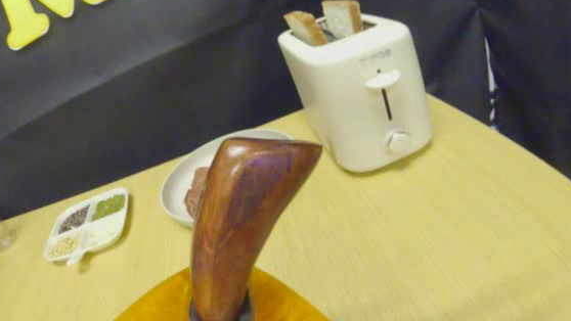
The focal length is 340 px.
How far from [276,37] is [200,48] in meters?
0.160

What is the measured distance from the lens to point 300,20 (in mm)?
364

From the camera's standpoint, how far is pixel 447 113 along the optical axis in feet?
1.463

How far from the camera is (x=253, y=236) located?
90mm

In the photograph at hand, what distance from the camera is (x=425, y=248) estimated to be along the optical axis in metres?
0.283

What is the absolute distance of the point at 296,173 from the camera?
0.088m

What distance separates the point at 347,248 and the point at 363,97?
0.573 ft

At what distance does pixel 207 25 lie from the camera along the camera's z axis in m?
0.578

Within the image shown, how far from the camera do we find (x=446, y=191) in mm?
332

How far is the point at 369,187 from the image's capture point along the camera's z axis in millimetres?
383

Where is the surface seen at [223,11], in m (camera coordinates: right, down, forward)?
(-0.110, -0.331, 0.573)

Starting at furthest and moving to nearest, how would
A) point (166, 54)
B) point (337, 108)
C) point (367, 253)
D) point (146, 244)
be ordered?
point (166, 54) > point (146, 244) > point (337, 108) > point (367, 253)

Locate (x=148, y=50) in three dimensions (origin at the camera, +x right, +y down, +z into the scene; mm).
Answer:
(-264, -249, 573)

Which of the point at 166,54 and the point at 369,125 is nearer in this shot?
the point at 369,125

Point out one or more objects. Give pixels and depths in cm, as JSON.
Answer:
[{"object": "plate", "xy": [184, 179], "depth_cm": 50.1}, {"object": "white toaster", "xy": [361, 87], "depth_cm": 32.6}, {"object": "divided snack dish", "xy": [88, 225], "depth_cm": 45.2}, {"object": "wooden spoon", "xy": [238, 225], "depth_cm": 8.7}]

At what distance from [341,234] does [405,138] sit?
5.65 inches

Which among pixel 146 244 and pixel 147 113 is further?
pixel 147 113

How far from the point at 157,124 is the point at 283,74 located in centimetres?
29.8
